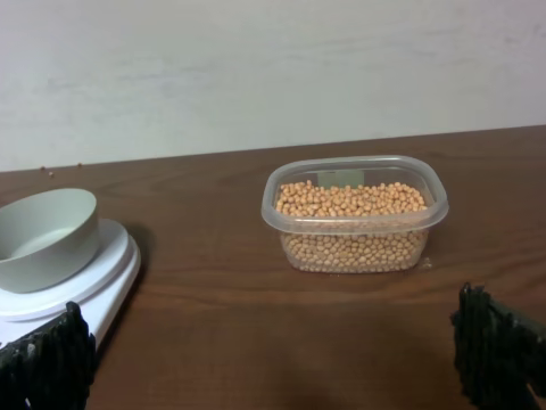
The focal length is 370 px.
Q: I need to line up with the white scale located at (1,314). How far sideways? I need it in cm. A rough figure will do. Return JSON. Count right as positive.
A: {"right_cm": -22}
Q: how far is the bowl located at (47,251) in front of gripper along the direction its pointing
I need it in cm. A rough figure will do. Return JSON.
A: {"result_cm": 18}
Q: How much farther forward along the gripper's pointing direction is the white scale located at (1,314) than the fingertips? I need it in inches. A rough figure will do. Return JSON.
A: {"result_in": 7}
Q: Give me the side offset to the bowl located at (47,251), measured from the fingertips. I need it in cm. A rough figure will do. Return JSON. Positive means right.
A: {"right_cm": -18}
